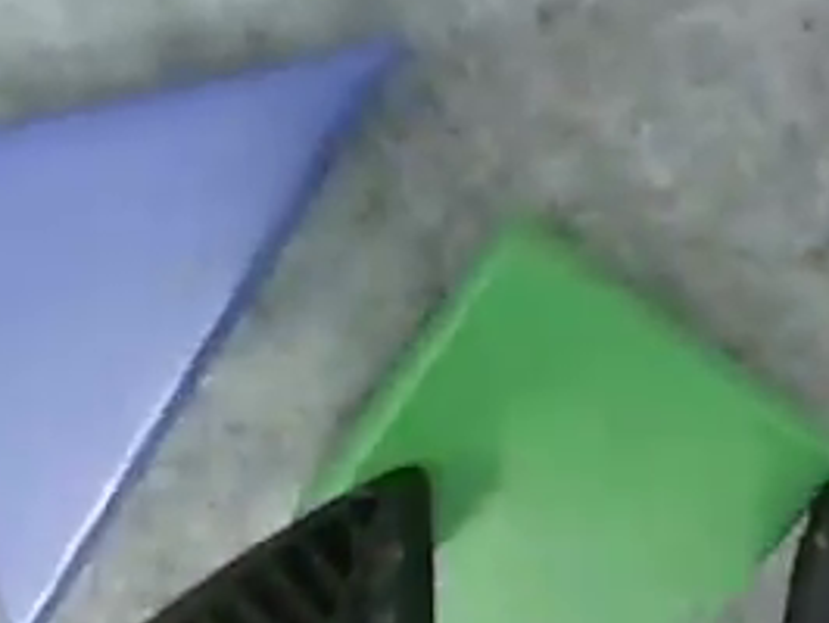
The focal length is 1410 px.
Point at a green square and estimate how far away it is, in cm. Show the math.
Location: (584, 447)
Endpoints: (408, 356), (721, 604)
Size in pixels = sqrt((721 - 408)**2 + (604 - 356)**2) = 399 px
True size ~ 3.6 cm
Distance from the camera = focal length * true size / size in pixels = 1410 * 3.6 / 399 = 12.7 cm
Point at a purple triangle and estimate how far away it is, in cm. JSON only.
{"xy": [85, 278], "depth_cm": 12.2}
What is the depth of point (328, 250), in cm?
12.8
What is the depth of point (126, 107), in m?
0.12
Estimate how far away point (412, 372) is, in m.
0.12
